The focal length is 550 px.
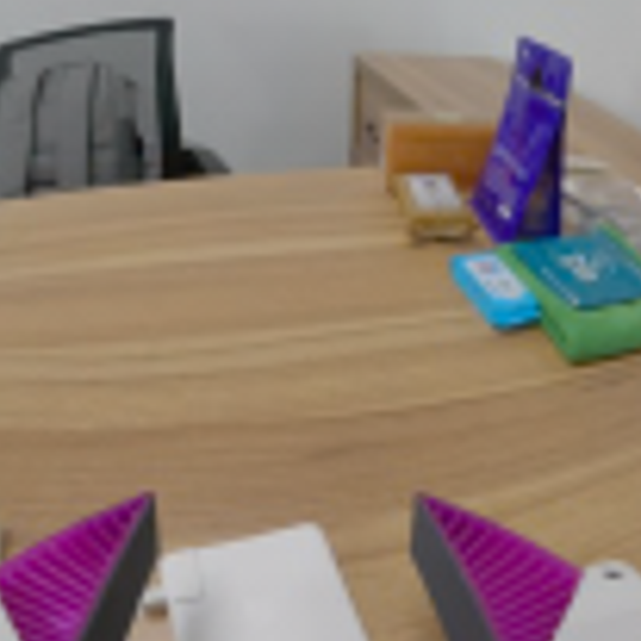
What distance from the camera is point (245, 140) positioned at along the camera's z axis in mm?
1667

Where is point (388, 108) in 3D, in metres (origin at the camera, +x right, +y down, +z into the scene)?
(0.144, -0.430, 1.050)

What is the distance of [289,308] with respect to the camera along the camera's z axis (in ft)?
1.386

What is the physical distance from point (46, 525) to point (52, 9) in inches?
61.82

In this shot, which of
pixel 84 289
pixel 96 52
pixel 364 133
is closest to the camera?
pixel 84 289

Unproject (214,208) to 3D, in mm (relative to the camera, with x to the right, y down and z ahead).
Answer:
(-110, -117, 554)

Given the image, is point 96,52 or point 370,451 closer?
point 370,451

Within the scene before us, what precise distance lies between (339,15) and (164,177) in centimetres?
83.9

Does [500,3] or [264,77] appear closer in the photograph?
[500,3]

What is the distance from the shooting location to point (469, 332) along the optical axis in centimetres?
40.2

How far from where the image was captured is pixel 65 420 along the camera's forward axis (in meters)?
0.320

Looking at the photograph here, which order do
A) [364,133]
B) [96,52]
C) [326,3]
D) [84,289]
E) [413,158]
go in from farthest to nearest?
[326,3], [364,133], [96,52], [413,158], [84,289]

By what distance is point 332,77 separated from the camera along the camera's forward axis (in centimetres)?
160.4

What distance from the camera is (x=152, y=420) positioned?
0.325 meters

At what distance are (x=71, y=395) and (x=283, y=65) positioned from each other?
1.472m

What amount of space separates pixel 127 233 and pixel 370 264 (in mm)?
240

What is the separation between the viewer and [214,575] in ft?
0.728

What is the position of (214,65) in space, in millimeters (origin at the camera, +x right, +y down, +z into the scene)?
(-314, -772, 1503)

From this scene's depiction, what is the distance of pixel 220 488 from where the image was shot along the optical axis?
28.9 cm

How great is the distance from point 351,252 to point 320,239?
3.5cm

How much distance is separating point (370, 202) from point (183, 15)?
120.6cm

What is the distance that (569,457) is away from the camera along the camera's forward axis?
307mm

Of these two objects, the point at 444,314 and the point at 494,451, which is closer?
the point at 494,451
